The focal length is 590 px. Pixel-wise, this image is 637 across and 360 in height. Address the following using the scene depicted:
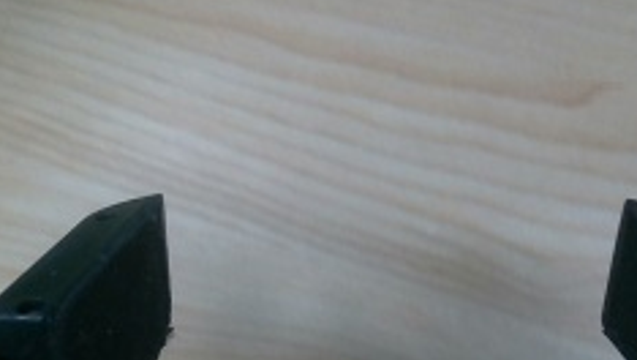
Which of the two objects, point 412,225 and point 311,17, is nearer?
point 412,225

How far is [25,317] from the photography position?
62 millimetres

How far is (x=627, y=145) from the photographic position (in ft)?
0.561

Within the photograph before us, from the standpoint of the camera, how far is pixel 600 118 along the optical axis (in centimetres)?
17.7

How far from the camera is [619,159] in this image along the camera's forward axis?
16.9cm

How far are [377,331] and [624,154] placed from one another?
0.296 feet

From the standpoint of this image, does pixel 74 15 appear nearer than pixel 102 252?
No

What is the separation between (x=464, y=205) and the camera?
0.531 ft

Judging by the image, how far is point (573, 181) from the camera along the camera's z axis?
165mm

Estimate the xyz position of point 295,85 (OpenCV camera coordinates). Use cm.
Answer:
(-0.7, -2.9, 18.8)

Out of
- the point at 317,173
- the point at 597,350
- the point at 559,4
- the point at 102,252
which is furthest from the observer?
the point at 559,4

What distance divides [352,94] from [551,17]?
2.96 inches

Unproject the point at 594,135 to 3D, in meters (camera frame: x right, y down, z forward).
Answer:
(0.082, -0.013, 0.173)

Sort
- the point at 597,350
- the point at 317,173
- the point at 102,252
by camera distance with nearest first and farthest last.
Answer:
the point at 102,252 → the point at 597,350 → the point at 317,173

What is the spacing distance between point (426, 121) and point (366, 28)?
0.140 ft

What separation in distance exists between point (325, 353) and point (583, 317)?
0.065 m

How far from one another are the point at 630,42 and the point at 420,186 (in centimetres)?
9.1

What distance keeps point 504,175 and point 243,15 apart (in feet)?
0.340

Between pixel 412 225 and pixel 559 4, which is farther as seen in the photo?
pixel 559 4

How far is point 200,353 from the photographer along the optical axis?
14.3 centimetres

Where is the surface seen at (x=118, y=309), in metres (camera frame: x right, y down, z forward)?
(-0.026, 0.017, 0.077)

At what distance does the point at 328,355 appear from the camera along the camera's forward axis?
14.2 cm

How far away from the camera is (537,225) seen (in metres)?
0.158
